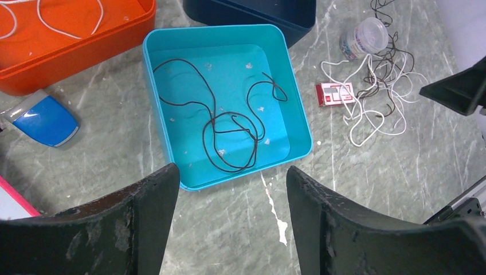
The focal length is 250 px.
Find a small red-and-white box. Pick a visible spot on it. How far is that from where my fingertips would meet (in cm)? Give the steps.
Where the fingertips would meet: pixel (232, 168), depth: about 14.9 cm
Small red-and-white box: pixel (328, 90), depth: about 40.8 cm
Ahead = object depth - fingertip depth = 40.8 - 14.9 = 25.9 cm
Right of the fingertips: about 14.8 cm
Down from the fingertips: about -9.8 cm
Total distance = sqrt(ahead^2 + right^2 + down^2) = sqrt(25.9^2 + 14.8^2 + (-9.8)^2) = 31.4 cm
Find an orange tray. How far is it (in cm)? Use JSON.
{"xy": [43, 55], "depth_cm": 22.5}
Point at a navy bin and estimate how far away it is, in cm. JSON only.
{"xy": [289, 14], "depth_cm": 41.4}
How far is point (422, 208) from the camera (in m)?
0.481
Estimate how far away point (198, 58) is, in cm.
34.1
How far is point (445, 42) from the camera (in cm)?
59.2
